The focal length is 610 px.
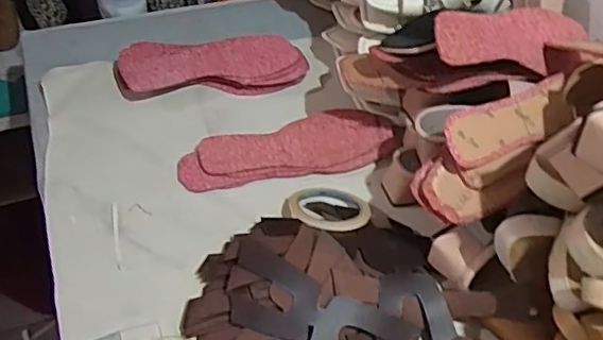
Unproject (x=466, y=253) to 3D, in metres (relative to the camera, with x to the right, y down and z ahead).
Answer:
(0.185, 0.094, 0.680)

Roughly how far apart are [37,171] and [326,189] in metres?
0.38

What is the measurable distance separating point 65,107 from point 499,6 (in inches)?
23.84

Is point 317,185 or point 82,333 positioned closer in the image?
point 82,333

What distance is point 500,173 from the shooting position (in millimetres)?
649

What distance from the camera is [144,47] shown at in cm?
89.1

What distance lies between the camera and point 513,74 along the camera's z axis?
729 millimetres

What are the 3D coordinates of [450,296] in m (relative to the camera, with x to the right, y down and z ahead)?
(0.166, 0.141, 0.674)

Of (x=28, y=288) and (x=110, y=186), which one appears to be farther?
(x=28, y=288)

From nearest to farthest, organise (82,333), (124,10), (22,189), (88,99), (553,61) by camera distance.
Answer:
(82,333) < (553,61) < (88,99) < (124,10) < (22,189)

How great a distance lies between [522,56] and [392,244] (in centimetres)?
26.4

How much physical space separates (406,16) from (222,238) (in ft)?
1.19

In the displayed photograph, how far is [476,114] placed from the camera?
63.4 centimetres

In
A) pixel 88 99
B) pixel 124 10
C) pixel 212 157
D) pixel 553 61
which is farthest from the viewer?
pixel 124 10

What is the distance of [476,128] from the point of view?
636mm

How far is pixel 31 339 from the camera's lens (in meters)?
1.43

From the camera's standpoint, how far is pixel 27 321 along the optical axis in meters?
1.44

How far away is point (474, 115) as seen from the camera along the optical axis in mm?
635

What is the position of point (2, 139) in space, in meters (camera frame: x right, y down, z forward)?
(-0.704, -0.071, 1.426)

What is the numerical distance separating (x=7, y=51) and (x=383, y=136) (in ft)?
2.42

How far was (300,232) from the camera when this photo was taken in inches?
27.29

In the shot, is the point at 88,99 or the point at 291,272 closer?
the point at 291,272

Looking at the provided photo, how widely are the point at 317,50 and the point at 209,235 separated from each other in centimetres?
36.8
